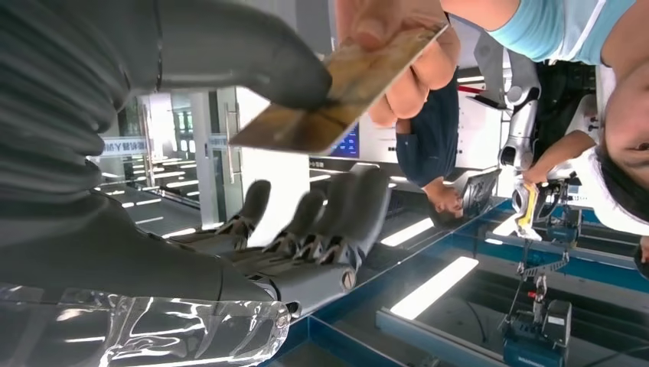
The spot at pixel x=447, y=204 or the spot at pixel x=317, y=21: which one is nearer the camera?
The spot at pixel x=317, y=21
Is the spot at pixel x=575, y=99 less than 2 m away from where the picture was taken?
Yes
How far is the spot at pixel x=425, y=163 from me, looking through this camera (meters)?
1.95 m
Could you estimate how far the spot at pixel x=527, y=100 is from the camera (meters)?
1.40 m
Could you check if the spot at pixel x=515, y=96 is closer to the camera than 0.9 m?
No
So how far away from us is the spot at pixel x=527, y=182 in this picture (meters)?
1.46 m
